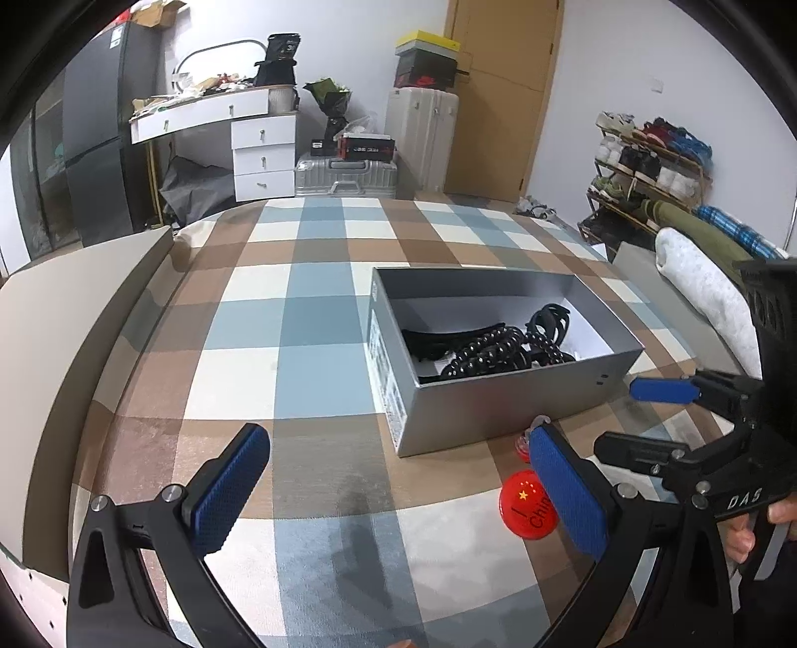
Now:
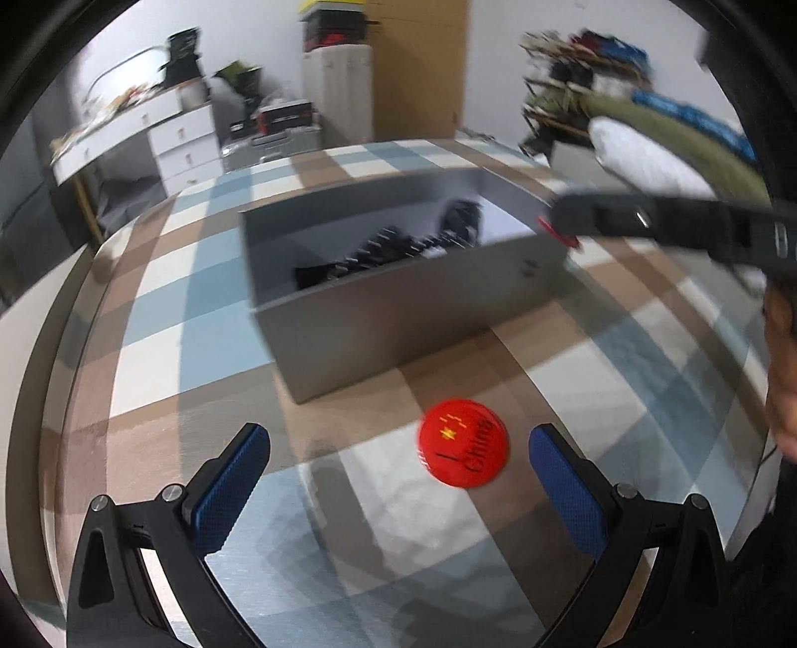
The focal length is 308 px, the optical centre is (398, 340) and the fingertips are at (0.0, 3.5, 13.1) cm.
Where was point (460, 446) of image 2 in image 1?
[529, 506]
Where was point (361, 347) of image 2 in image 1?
[464, 424]
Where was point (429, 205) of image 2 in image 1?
[523, 299]
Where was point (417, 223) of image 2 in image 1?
[513, 312]
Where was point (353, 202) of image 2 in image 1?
[466, 286]
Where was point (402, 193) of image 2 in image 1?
[505, 286]
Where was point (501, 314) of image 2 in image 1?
[568, 410]
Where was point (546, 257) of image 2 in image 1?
[615, 372]
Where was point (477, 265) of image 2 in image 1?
[566, 375]
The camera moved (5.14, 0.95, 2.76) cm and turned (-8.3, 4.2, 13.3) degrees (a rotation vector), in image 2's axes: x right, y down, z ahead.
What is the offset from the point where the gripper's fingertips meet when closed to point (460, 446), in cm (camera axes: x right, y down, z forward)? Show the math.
In image 1: (529, 506)
Lens distortion: too large to triangulate
Estimated depth ≈ 12.9 cm
Right of the camera ≈ 2.7 cm
Down from the camera ≈ 4.7 cm
Offset = (right, down, depth) - fingertips = (2.7, 4.7, 12.9) - (0.0, 3.5, 13.1) = (2.7, 1.2, -0.2) cm
Is that point where the fingertips would close? maybe
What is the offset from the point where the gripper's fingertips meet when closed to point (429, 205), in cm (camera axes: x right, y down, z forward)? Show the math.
In image 1: (523, 299)
Lens distortion: too large to triangulate
Estimated depth ≈ 21.1 cm
Right of the camera ≈ 2.2 cm
Down from the camera ≈ -10.0 cm
Offset = (right, down, depth) - fingertips = (2.2, -10.0, 21.1) - (0.0, 3.5, 13.1) = (2.2, -13.5, 8.0) cm
Is that point where the fingertips would close? no
